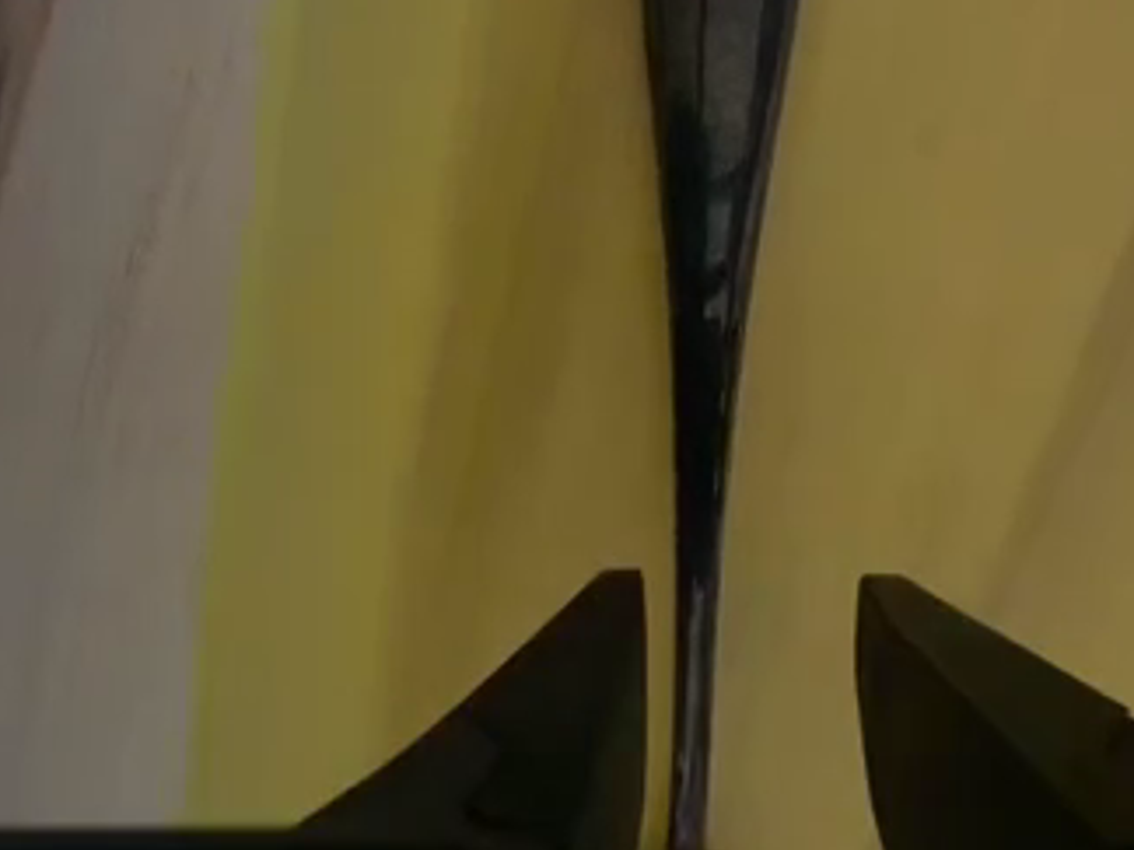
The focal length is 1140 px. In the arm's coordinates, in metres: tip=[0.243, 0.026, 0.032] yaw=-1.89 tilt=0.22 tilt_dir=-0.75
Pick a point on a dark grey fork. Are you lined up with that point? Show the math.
Dark grey fork: at (705, 222)
Going straight down, the gripper lands at: (724, 536)
Error right in the picture ≈ -0.003 m
Error up in the picture ≈ 0.041 m
Picture right, in the arm's axes = (cos(yaw), sin(yaw)) = (cos(-1.89), sin(-1.89)) = (-0.314, -0.949)
Picture up, in the arm's axes = (-sin(yaw), cos(yaw)) = (0.949, -0.314)
Move = error right × picture right + error up × picture up = -0.003 × (-0.314, -0.949) + 0.041 × (0.949, -0.314) = (0.040, -0.010) m
New position = tip + move = (0.243, 0.026) + (0.040, -0.010) = (0.283, 0.016) m
Length of the move = √(0.040² + (-0.010)²) = 0.041 m
Lined up (within 0.02 m)? 0.041 ≥ 0.02, so no
